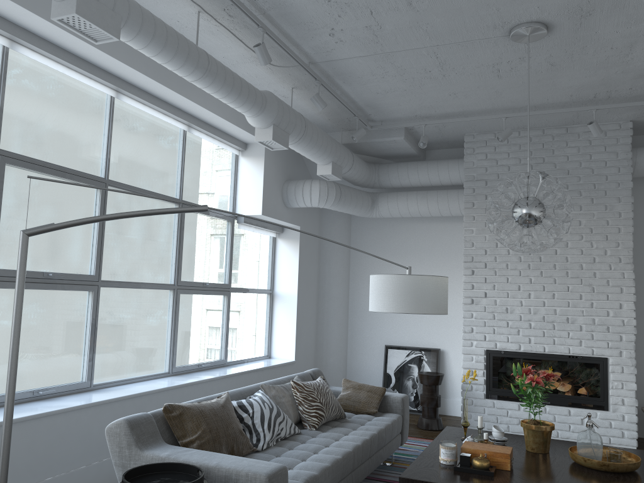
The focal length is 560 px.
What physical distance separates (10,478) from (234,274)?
36240 mm

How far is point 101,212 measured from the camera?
418 cm

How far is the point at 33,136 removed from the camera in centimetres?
1818

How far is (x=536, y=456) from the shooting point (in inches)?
135

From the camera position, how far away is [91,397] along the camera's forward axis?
3813 millimetres

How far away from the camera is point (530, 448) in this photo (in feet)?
11.6

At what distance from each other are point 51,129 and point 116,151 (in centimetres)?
271

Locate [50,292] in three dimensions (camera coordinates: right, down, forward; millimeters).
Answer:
(-9204, 1739, 18917)

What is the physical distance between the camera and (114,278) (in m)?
20.4

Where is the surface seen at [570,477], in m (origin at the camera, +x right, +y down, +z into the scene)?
(1.36, 1.29, 3.04)

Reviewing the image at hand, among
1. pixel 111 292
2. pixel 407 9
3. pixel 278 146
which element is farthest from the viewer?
pixel 111 292

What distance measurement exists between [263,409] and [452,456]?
120 cm

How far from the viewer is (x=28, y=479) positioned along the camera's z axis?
127 inches

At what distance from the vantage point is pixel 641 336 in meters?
5.91

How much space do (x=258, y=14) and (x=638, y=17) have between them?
8.21 feet

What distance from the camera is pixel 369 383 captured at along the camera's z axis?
7.01 meters

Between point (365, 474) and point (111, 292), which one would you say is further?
point (111, 292)

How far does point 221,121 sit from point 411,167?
246cm

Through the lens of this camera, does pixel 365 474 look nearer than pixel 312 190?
Yes

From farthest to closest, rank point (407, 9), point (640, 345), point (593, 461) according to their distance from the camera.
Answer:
point (640, 345) > point (407, 9) > point (593, 461)

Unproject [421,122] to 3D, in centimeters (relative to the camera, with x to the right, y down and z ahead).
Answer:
(103, -122, 575)

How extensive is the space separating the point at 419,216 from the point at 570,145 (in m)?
1.78

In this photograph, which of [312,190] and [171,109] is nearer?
[171,109]
